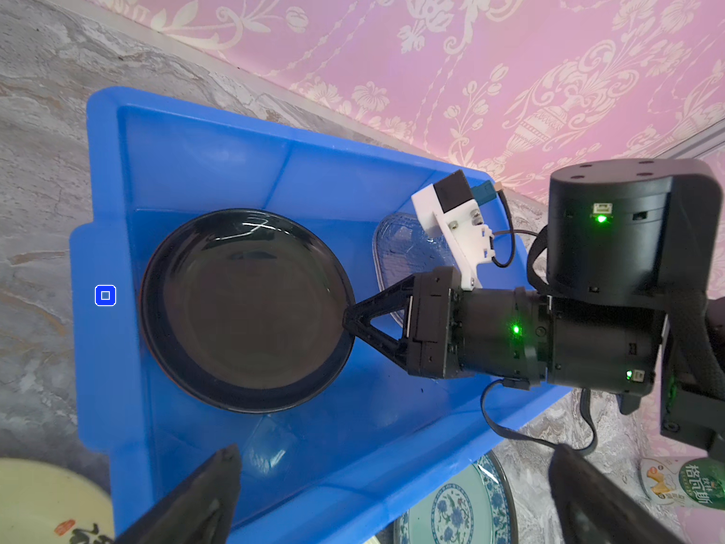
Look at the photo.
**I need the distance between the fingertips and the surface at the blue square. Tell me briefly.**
Approximately 13.6 cm.

